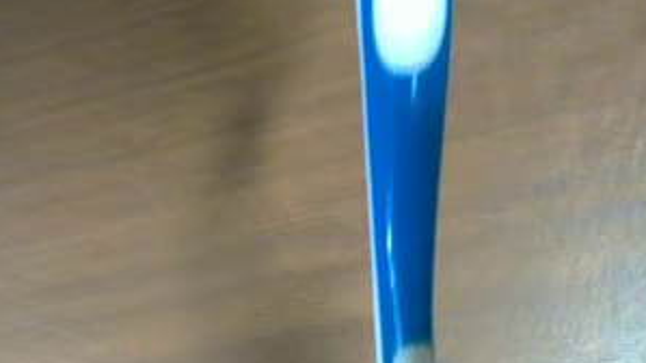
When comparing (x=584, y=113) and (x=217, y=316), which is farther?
(x=217, y=316)

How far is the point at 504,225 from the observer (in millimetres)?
165

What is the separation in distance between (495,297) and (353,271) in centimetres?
3.6

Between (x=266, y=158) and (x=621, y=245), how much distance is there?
88 millimetres

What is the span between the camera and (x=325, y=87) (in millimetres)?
169

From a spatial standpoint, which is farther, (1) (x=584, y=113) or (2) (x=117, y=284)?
(2) (x=117, y=284)

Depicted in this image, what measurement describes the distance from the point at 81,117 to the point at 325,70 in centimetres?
6.3

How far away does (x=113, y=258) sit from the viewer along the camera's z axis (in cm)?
18.5

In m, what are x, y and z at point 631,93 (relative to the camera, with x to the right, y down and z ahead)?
(0.071, -0.020, 0.156)

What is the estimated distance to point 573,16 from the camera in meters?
0.156

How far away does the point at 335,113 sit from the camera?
0.169m

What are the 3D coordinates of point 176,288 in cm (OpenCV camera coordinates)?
(-3.7, 2.7, 18.2)

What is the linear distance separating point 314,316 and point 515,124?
68 millimetres

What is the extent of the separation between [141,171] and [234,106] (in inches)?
1.15

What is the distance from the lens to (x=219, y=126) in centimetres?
17.5

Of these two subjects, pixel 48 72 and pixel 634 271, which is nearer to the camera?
pixel 634 271

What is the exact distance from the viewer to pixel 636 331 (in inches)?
6.38

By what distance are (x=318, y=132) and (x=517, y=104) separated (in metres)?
0.048

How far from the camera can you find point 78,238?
0.609 ft

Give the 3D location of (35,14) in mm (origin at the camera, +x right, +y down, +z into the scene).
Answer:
(-70, -41, 180)

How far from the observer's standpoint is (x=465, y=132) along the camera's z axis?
0.538 feet
